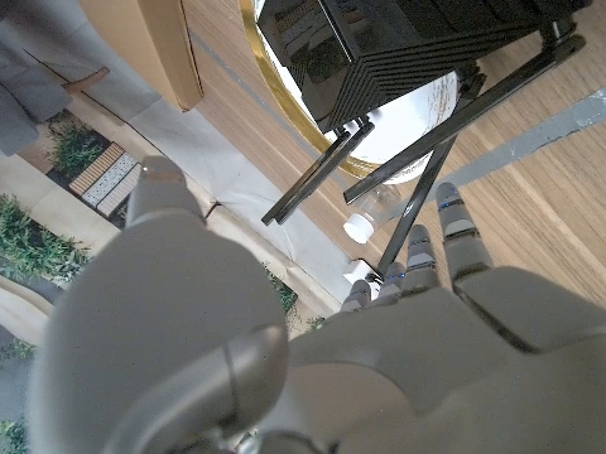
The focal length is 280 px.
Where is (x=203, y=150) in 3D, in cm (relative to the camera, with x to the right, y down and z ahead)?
(-24.3, -17.3, 72.0)

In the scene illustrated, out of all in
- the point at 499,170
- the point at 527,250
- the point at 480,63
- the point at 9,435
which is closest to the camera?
the point at 480,63

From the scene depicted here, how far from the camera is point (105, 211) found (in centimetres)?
64.7

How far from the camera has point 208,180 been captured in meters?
0.715

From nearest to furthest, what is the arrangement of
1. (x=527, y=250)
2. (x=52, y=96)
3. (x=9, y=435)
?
(x=527, y=250) → (x=9, y=435) → (x=52, y=96)

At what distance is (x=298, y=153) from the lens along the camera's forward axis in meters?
0.512

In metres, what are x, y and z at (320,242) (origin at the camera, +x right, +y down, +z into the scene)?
(0.048, 0.040, 0.753)

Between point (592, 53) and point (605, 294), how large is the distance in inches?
9.18

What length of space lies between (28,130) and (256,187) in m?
0.469

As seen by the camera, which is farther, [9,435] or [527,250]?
[9,435]

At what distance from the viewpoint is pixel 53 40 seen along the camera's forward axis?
730mm

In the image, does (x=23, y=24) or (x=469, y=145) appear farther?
(x=23, y=24)

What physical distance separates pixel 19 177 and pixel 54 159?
0.066 m

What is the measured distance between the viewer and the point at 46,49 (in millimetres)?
722

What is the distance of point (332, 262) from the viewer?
0.755 metres

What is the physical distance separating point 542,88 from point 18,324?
87.8cm

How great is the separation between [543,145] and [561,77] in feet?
0.169

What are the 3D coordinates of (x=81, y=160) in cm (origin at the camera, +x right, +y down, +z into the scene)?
(-47.6, -13.0, 64.6)

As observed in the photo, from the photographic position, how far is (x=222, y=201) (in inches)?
28.27

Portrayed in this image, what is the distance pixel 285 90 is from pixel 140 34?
0.785 feet

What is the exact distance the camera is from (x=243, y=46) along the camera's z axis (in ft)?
1.290

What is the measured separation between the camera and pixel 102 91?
705mm
